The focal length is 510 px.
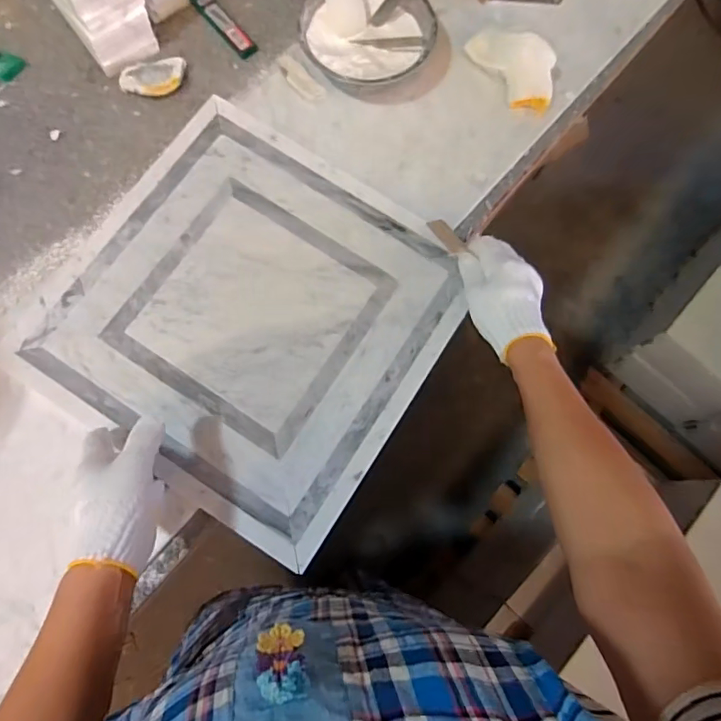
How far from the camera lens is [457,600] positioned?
1.06 metres

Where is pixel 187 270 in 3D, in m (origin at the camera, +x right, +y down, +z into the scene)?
(-0.193, -0.100, 0.565)

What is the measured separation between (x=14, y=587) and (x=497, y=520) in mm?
998

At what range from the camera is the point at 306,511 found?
0.51 meters

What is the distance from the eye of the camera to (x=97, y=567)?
0.36 meters

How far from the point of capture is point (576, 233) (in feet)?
5.22

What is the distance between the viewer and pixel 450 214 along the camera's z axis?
2.018 ft

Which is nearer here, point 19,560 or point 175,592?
point 19,560

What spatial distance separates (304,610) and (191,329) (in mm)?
325

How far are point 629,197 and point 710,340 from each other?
74.9 cm

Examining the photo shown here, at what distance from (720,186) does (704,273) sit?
0.63 m

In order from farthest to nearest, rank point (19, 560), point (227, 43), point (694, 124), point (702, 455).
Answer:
point (694, 124)
point (702, 455)
point (227, 43)
point (19, 560)

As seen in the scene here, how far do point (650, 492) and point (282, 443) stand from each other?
0.33 m

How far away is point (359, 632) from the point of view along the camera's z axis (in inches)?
11.30

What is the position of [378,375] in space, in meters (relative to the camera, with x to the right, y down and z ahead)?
(0.019, 0.017, 0.547)

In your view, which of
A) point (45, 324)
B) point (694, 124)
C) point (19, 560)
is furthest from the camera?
point (694, 124)

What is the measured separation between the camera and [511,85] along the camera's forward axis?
2.151ft

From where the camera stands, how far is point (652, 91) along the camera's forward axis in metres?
1.71

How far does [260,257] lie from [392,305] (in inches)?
6.21

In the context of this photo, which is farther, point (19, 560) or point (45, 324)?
point (45, 324)

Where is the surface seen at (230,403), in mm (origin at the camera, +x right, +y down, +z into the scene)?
(-137, 46, 531)

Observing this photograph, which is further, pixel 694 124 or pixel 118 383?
pixel 694 124

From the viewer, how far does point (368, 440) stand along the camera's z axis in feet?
1.74
